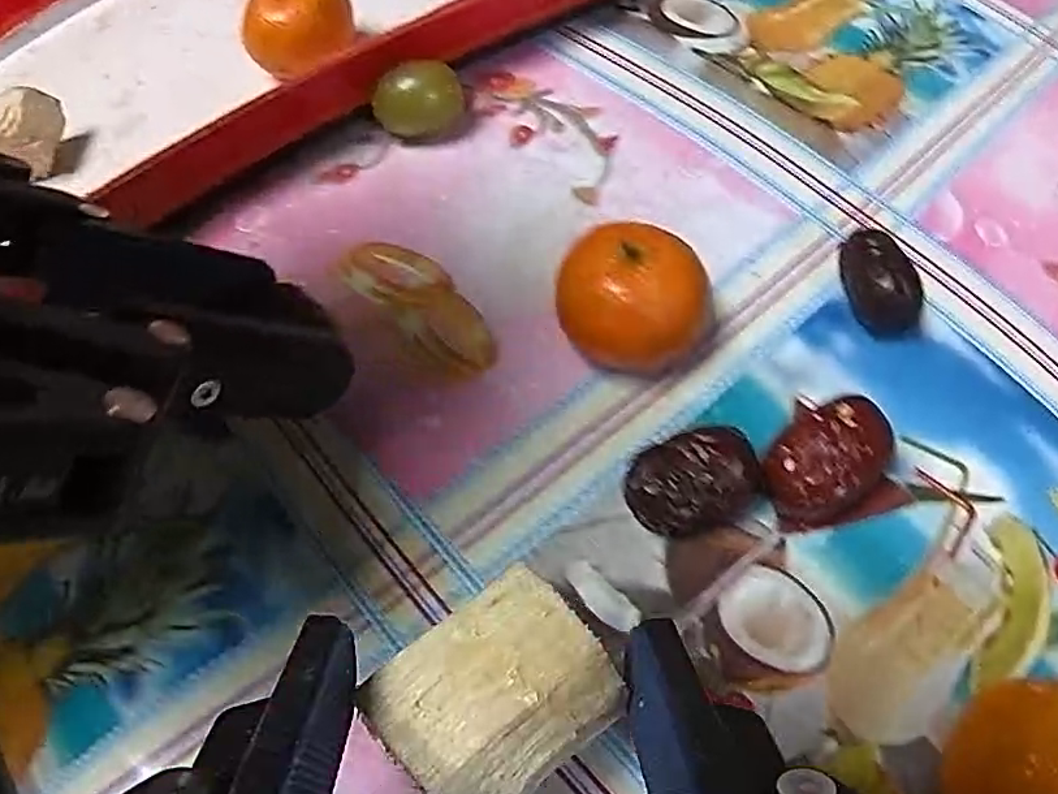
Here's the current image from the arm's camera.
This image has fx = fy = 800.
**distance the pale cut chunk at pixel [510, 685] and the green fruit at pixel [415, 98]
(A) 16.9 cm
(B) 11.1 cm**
(A)

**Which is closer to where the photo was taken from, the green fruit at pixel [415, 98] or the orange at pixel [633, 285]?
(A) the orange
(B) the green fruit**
(A)

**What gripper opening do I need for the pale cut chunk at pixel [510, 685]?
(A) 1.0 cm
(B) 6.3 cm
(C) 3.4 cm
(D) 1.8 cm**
(C)

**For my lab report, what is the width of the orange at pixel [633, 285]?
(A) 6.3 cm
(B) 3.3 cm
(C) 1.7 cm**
(B)

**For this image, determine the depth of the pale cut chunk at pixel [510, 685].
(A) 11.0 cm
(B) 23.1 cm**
(A)

